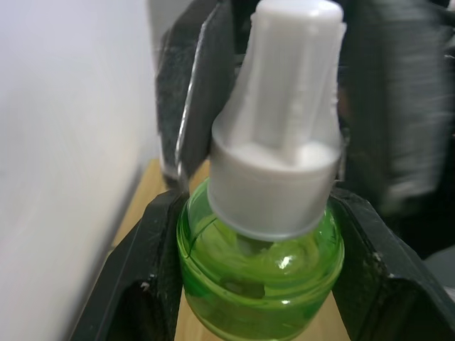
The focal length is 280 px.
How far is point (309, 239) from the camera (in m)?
0.064
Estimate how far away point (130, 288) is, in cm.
5.6
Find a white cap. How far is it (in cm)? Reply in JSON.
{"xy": [275, 153], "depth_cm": 5.3}
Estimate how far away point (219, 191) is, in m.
0.059
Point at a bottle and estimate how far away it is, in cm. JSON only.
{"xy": [261, 249], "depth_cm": 6.1}
